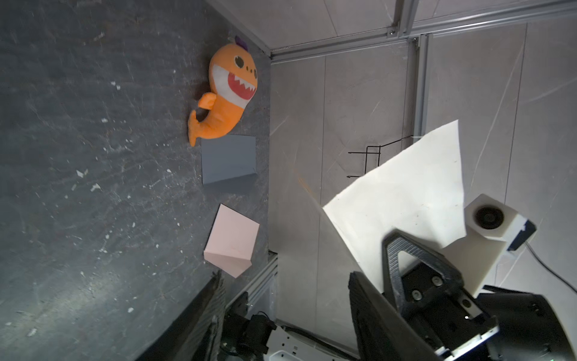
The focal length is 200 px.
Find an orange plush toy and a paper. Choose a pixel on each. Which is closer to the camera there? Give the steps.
Orange plush toy: at (231, 69), depth ≈ 42.1 cm
Paper: at (407, 196), depth ≈ 14.7 cm
Comparison: 14.7 < 42.1
Answer: paper
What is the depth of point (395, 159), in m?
0.133
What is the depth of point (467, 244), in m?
0.190
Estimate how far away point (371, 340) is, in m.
0.078
